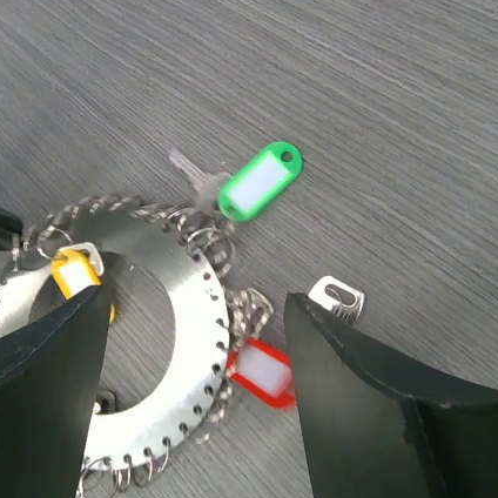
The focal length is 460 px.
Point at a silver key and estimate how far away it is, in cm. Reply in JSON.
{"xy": [207, 183], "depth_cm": 25.0}
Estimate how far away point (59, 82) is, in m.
0.309
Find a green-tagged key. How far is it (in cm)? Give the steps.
Pixel: (275, 166)
Edges: (224, 215), (295, 148)
Span in the image = sqrt((295 - 224)^2 + (215 - 148)^2) = 98 px
True span ≈ 4.8 cm
Depth = focal length * true span / span in the image = 460 * 4.8 / 98 = 22.5 cm
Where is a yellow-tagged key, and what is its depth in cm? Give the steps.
Pixel: (74, 274)
Edges: (55, 280), (90, 263)
Span in the image = sqrt((90 - 55)^2 + (280 - 263)^2) = 39 px
True span ≈ 2.1 cm
Depth = focal length * true span / span in the image = 460 * 2.1 / 39 = 24.8 cm
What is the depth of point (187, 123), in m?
0.262
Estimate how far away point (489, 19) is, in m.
0.205
